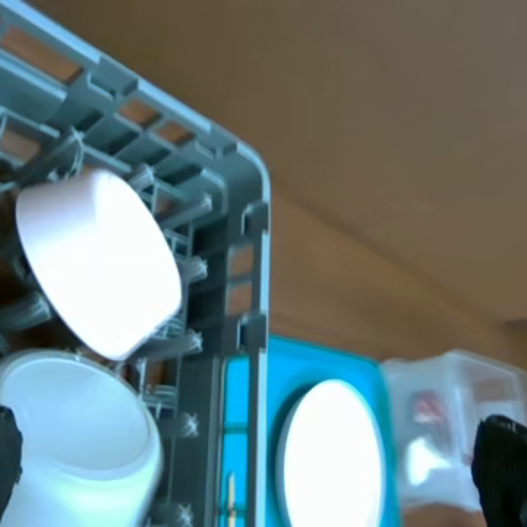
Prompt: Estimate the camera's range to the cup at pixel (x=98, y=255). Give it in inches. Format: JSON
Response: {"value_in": 9.9}

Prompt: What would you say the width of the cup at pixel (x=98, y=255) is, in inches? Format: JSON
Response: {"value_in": 3.0}

